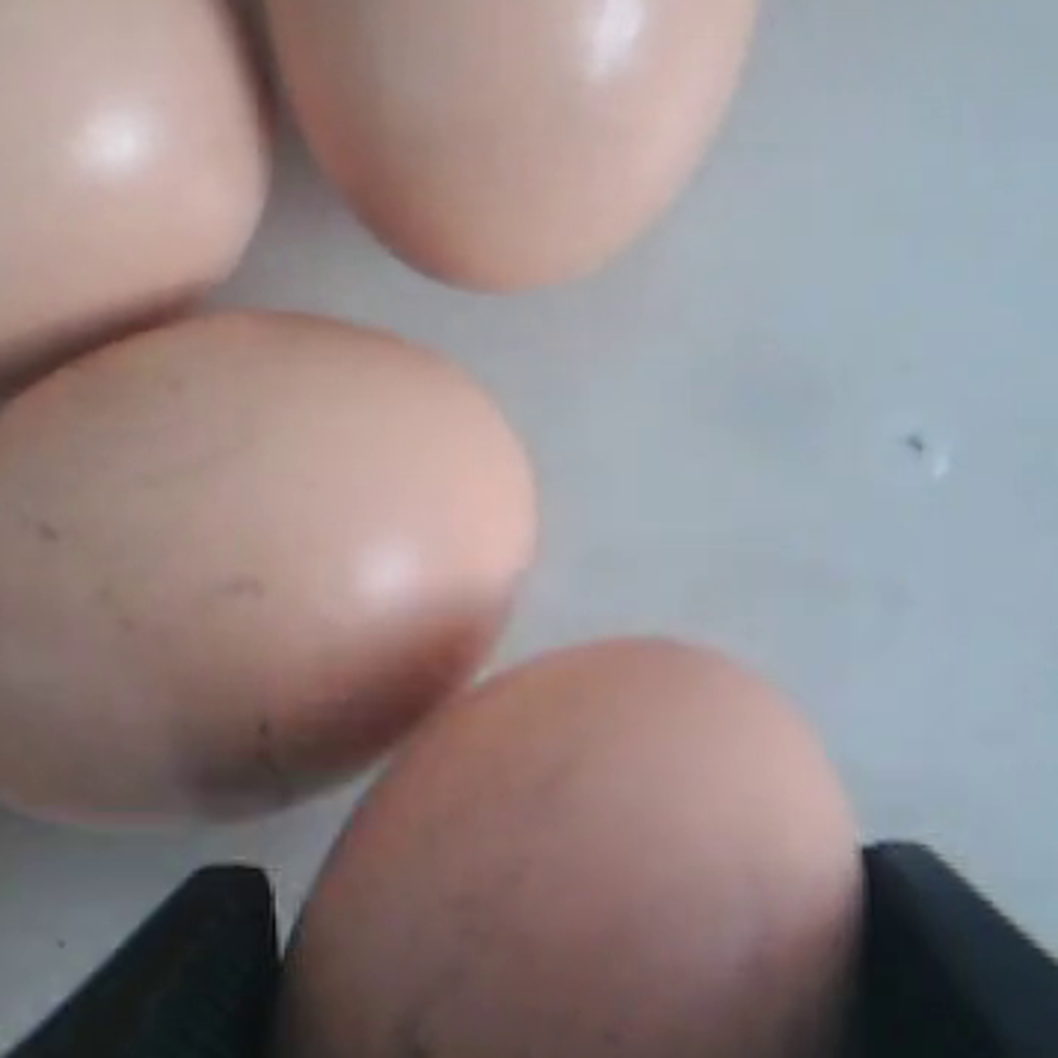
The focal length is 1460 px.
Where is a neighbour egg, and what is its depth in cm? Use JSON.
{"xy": [229, 549], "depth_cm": 10.7}
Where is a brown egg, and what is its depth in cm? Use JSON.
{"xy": [573, 958], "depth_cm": 9.4}
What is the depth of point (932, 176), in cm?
14.9
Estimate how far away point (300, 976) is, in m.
0.106
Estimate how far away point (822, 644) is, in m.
0.153
